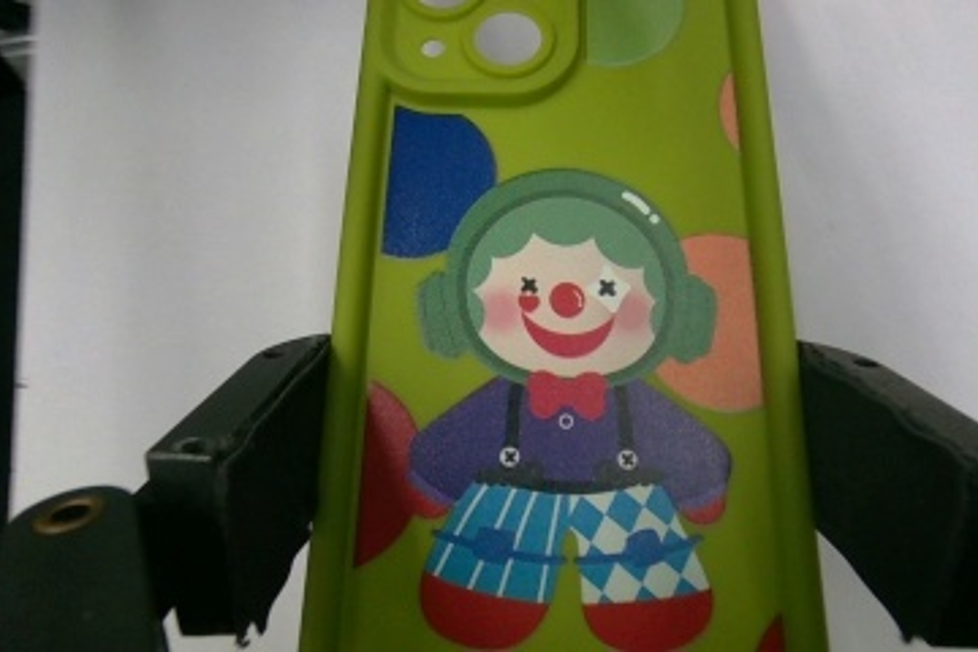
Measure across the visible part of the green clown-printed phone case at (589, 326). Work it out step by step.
True size ≈ 6.5 cm
Edge pixels: (335, 326), (789, 326)
Apparent size = 789 - 335 = 454 px
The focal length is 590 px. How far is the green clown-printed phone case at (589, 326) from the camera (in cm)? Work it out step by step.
Depth = focal length · true size / apparent size = 590 · 6.5 / 454 = 8.4 cm
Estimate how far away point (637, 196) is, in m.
0.091
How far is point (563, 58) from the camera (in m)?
0.095
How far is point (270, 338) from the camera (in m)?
0.180
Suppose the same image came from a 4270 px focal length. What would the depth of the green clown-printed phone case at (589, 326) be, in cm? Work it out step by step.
Depth = focal length · true size / apparent size = 4270 · 6.5 / 454 = 61.1 cm
